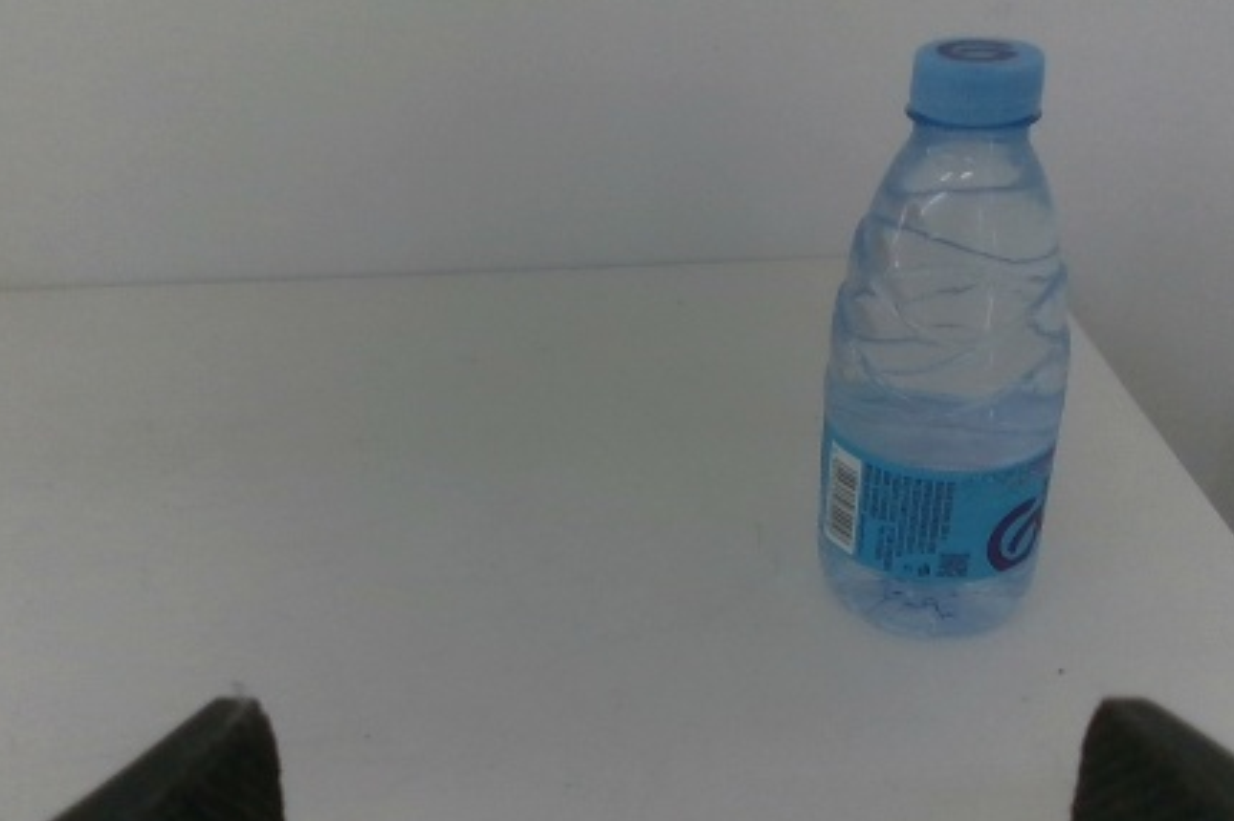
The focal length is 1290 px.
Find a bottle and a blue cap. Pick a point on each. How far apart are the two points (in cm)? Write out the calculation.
Bottle: pixel (948, 311), depth ≈ 33.7 cm
Blue cap: pixel (974, 90), depth ≈ 30.9 cm
Offset across the image ≈ 4.9 cm
Depth offset = 33.7 - 30.9 = 2.8 cm
Distance = √(offset across the image² + depth offset²) = √(4.9² + 2.8²) = 5.6 cm
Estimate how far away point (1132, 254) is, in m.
0.64
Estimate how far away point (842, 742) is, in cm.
35.7
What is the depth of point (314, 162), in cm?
60.0
